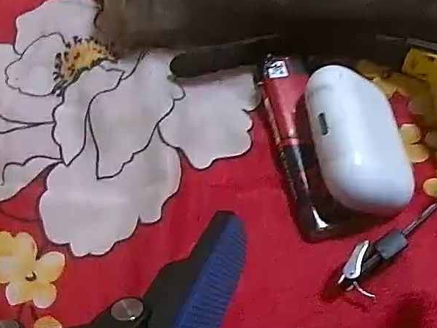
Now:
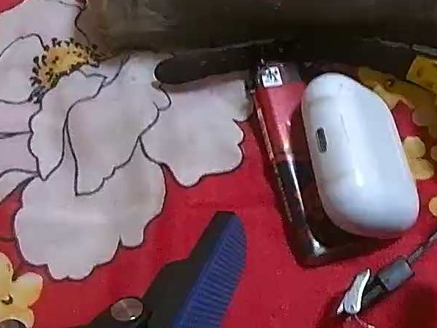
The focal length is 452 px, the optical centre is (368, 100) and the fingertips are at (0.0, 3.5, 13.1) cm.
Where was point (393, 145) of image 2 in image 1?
[390, 131]
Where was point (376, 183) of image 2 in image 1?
[373, 163]
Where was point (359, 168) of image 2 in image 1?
[358, 150]
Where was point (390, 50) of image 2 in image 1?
[386, 43]
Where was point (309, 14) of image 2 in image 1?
[312, 12]
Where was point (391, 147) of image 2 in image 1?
[388, 132]
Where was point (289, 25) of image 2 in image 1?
[293, 22]
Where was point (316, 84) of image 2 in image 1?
[318, 75]
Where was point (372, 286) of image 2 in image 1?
[370, 255]
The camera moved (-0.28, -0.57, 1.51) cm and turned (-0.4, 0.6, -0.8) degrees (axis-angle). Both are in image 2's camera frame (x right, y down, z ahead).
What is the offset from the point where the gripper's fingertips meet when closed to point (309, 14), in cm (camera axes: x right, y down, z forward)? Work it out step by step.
Match in image 1: (312, 12)
Lens distortion: small
Without the rotation = (312, 12) rotated by (0.4, -0.6, 0.8) degrees = (308, 8)
Disparity in y = 8 - 14 = -6 px, too small to triangulate
Estimated depth: about 16.6 cm
Right of the camera = (x - centre x) * depth / focal length = (309 - 368) * 16.6 / 452 = -2.2 cm
Down from the camera = (y - centre y) * depth / focal length = (14 - 100) * 16.6 / 452 = -3.2 cm
Offset = (right, down, depth) - fingertips = (-2.2, -3.2, 16.6) - (0.0, 3.5, 13.1) = (-2.2, -6.7, 3.5) cm
Between the fingers? no
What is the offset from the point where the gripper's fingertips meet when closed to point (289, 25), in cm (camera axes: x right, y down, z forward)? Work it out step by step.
Match in image 1: (293, 22)
Lens distortion: small
Without the rotation = (293, 22) rotated by (0.4, -0.6, 0.8) degrees = (289, 18)
Disparity in y = 18 - 25 = -7 px, too small to triangulate
Estimated depth: about 17.1 cm
Right of the camera = (x - centre x) * depth / focal length = (289 - 368) * 17.1 / 452 = -3.0 cm
Down from the camera = (y - centre y) * depth / focal length = (25 - 100) * 17.1 / 452 = -2.8 cm
Offset = (right, down, depth) - fingertips = (-3.0, -2.8, 17.1) - (0.0, 3.5, 13.1) = (-3.0, -6.3, 4.0) cm
Between the fingers? no
